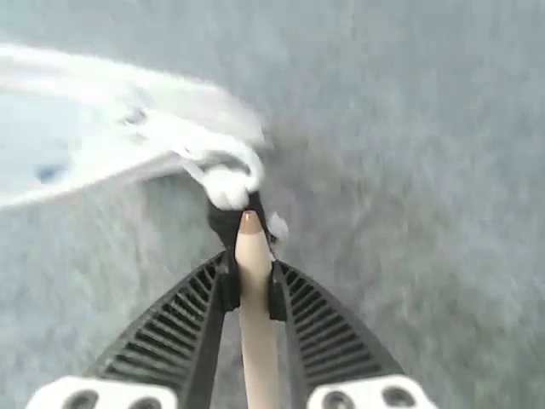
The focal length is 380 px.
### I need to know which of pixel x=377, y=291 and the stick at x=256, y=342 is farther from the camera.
Pixel x=377, y=291 sits farther back.

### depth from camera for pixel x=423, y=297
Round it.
Looks like 23 centimeters.

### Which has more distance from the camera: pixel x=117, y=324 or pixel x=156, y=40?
Pixel x=156, y=40, it's more distant.

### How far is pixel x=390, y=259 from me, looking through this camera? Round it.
24 centimeters from the camera.

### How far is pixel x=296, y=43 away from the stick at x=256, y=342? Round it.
approx 30 centimeters

